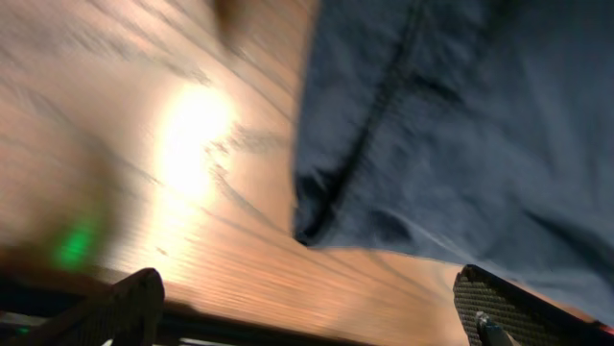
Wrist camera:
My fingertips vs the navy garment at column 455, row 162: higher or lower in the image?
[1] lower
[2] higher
[1]
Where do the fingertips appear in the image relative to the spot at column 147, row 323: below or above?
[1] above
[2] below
[1]
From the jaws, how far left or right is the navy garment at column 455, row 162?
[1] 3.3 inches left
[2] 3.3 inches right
[2]
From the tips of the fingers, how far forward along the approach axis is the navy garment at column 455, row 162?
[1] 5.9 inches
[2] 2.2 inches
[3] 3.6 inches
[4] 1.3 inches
[3]
